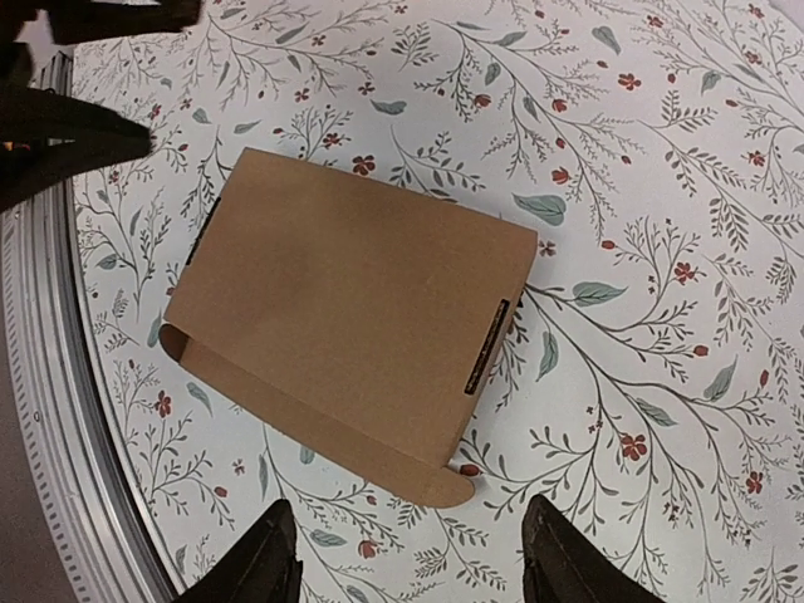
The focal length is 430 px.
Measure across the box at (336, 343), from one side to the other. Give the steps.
True size ≈ 16.1 cm
Edges: (306, 445), (384, 185)
Size in pixels = √((384 − 306)² + (445 − 185)²) = 271 px
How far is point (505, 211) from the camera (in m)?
0.251
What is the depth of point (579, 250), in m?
0.236
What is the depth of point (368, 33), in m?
0.308
